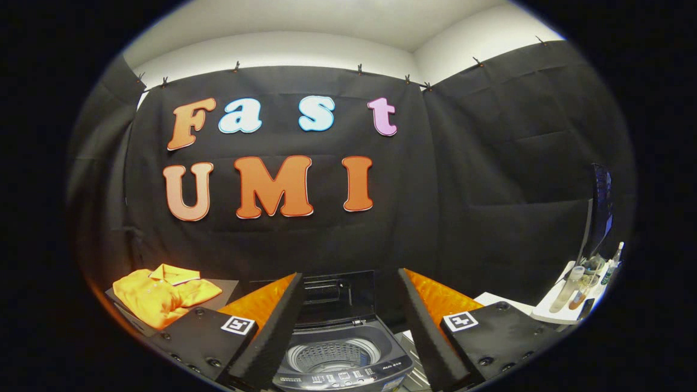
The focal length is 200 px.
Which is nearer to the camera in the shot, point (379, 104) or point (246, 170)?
point (246, 170)

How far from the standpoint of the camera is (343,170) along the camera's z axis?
1020mm

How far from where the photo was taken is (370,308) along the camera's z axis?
553 mm

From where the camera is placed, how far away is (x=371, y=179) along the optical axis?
106.4cm

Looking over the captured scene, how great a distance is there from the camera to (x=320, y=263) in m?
0.955

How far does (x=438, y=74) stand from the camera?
4.169ft

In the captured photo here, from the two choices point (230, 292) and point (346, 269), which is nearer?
point (230, 292)

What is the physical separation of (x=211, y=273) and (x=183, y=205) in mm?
444

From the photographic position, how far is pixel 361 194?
1038mm

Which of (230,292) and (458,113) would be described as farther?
(458,113)

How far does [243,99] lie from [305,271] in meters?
1.155

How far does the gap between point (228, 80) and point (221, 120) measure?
1.229 feet

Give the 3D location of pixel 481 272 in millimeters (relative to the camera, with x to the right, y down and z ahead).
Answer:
(737, 486, 841)

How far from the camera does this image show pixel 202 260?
2.598 ft

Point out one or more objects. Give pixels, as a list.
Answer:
- dark monitor [600,211]
- small top-loading washing machine [346,366]
- white rack [566,313]
- orange collared shirt [162,297]

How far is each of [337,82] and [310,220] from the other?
3.255 ft

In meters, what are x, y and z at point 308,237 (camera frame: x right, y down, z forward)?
(-0.197, 0.232, 0.944)

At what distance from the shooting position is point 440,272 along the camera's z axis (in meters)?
1.112
